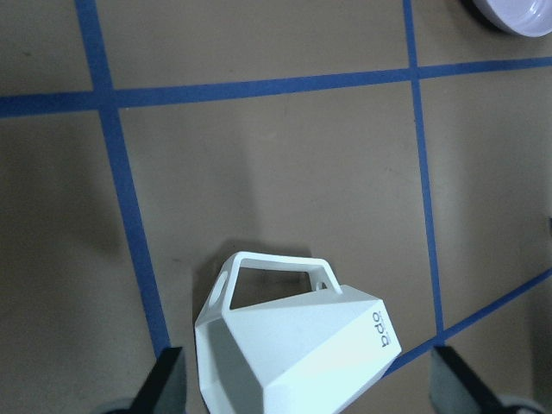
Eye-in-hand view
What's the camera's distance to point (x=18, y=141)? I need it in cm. Depth: 19.5 centimetres.
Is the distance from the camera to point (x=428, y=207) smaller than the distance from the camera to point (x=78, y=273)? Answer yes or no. no
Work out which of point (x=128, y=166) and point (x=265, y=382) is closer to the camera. Point (x=265, y=382), I think.
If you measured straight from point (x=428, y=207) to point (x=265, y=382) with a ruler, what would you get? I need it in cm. It comes to 22.6 centimetres.
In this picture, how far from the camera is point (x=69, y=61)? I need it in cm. The depth is 20.2 centimetres.
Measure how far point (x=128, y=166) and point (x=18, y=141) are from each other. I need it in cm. They're about 5.2 centimetres apart.
